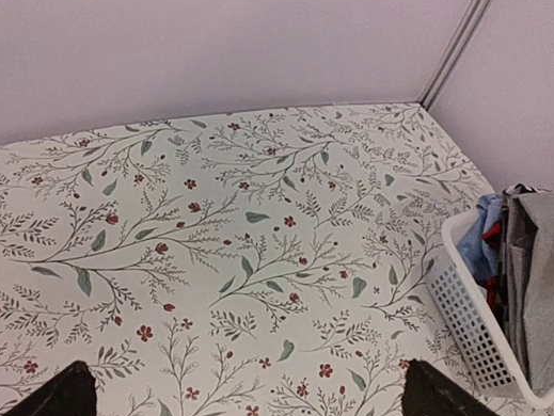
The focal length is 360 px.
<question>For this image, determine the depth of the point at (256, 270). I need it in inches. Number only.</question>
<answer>16.8</answer>
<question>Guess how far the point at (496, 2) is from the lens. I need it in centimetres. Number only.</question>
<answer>61.1</answer>
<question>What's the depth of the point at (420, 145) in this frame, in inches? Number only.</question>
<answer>27.4</answer>
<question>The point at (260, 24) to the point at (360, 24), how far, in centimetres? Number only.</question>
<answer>19.7</answer>
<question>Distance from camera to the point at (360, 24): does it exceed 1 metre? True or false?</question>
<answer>false</answer>
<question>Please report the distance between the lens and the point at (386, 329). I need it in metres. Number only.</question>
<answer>0.423</answer>
